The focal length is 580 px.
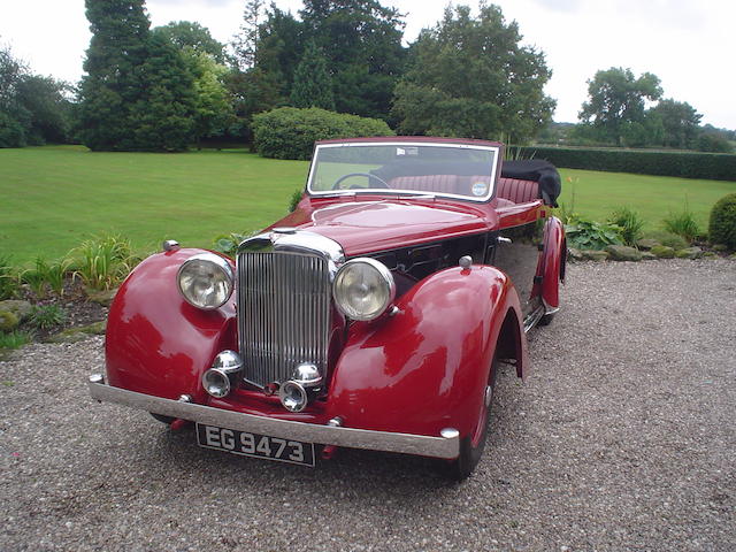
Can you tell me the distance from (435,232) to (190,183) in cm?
1540

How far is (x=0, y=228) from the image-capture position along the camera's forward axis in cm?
914

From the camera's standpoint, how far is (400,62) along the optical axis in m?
49.2

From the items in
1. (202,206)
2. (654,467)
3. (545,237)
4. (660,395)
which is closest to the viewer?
(654,467)

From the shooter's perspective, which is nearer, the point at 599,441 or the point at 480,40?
the point at 599,441

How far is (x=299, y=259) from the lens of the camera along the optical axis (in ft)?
8.79

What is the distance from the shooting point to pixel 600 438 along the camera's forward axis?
340cm

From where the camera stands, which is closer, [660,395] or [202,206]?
[660,395]

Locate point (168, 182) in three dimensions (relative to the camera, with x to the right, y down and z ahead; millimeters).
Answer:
(-6033, -2834, 17562)

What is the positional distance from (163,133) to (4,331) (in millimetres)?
32695

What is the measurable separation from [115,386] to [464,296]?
1.78 m

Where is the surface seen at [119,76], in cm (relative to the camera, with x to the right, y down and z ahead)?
(-1542, -1236, 3597)

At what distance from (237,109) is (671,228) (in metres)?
36.6

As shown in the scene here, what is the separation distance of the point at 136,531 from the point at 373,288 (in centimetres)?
146

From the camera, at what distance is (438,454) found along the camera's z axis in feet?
7.70

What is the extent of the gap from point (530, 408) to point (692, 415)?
103cm

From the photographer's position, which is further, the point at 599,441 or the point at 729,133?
the point at 729,133

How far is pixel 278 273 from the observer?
2723 millimetres

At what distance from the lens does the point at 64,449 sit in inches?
126

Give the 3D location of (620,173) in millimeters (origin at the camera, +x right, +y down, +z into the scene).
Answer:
(13485, -5498, 31031)

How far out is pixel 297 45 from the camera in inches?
1944

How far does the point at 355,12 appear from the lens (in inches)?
1962

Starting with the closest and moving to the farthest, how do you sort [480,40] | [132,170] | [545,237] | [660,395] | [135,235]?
[660,395] < [545,237] < [135,235] < [132,170] < [480,40]
